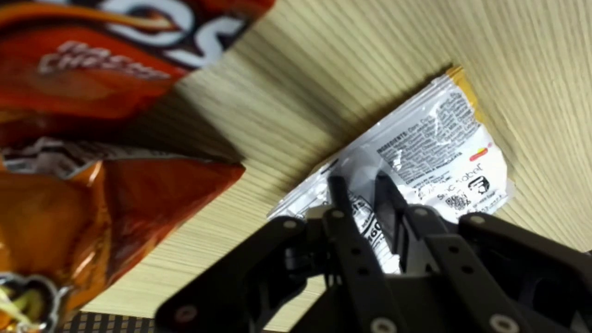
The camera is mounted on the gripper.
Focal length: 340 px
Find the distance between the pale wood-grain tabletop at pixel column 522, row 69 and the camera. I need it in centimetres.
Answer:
15.3
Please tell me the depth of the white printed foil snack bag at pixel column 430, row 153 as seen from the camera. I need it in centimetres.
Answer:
17.1
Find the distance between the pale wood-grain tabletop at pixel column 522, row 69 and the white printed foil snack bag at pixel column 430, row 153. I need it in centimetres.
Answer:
5.4
